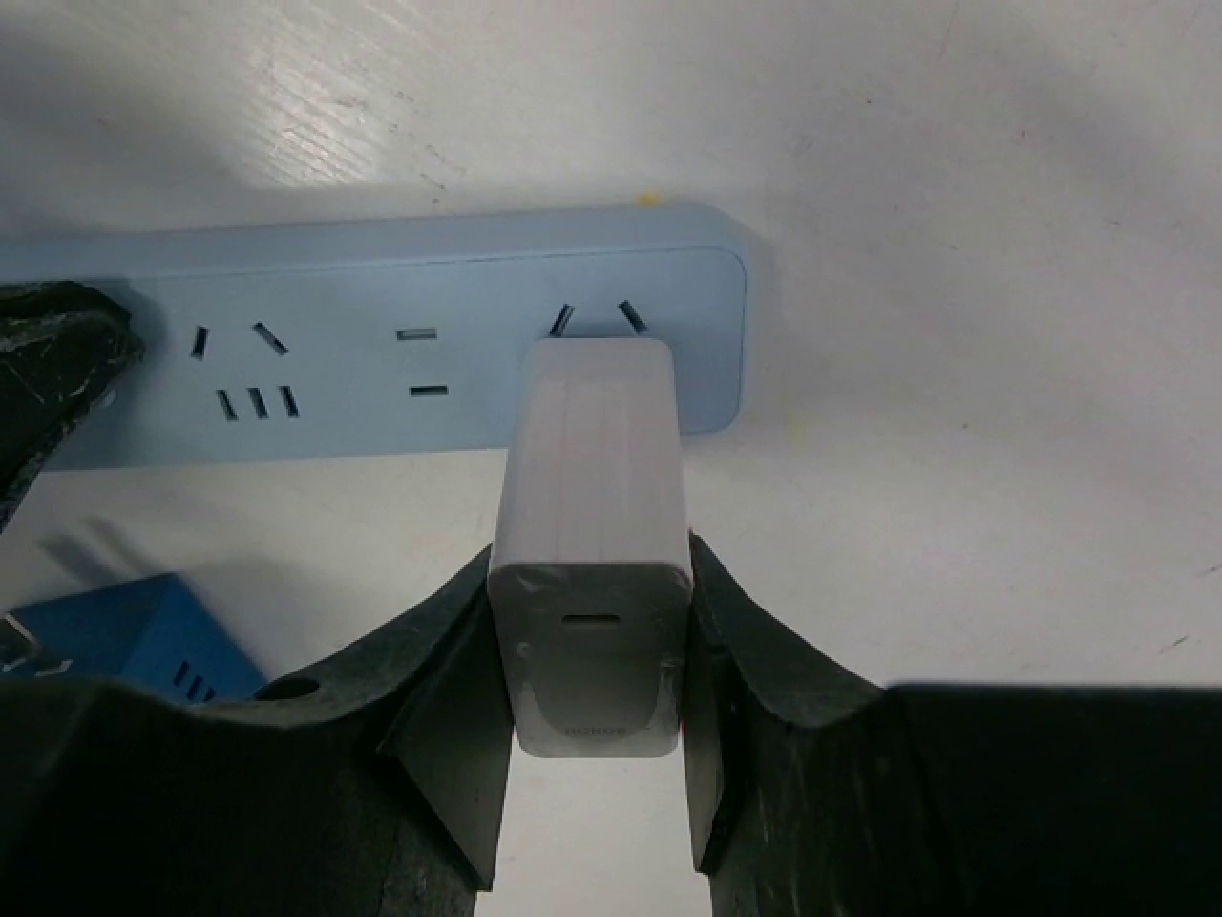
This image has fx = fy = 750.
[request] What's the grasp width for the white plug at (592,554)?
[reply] About 2.7cm, judging by the image.
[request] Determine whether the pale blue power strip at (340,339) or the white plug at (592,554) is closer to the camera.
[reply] The white plug, it seems.
